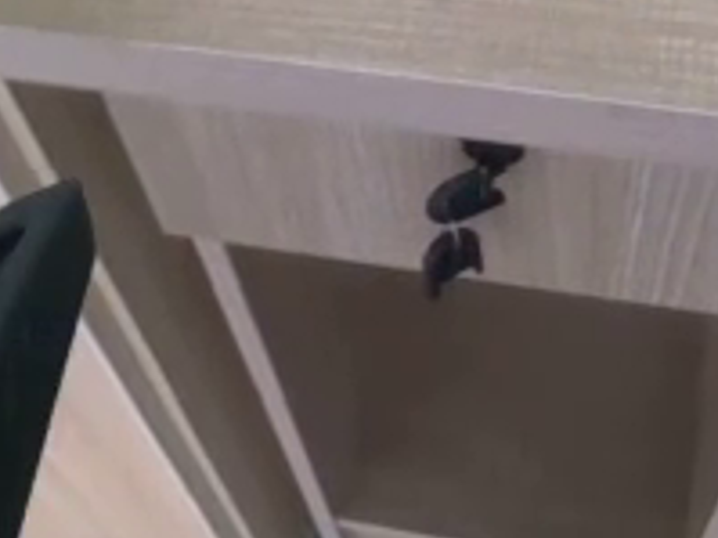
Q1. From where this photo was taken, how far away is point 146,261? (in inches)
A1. 22.5 in

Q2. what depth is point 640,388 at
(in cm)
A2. 92.9 cm

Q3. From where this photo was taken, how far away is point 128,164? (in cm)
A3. 52.5 cm

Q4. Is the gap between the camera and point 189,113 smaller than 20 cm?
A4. No

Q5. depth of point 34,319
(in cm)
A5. 11.2 cm

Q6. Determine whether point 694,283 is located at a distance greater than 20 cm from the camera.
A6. Yes

